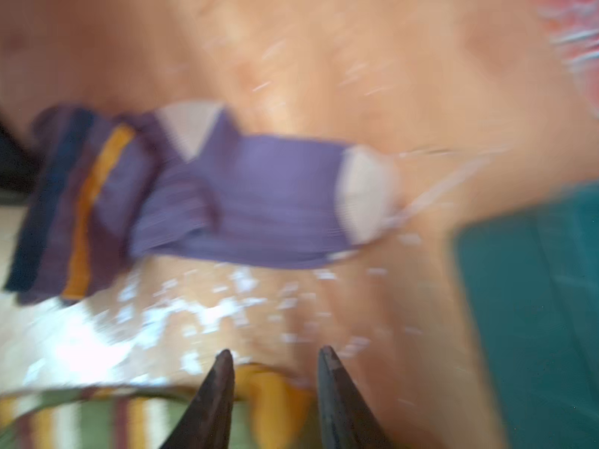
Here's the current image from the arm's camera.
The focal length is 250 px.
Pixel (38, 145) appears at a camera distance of one hundred twenty-two millimetres.
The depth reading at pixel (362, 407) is sixty-nine millimetres.
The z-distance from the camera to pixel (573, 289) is one hundred fifty-three millimetres.
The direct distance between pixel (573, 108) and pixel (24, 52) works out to five hundred fifty-seven millimetres.
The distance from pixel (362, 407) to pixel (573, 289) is one hundred fifty-seven millimetres.
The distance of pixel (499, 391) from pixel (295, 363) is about one hundred fifty-eight millimetres.
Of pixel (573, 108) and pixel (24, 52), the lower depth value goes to pixel (24, 52).
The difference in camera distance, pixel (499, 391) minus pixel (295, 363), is thirty millimetres.
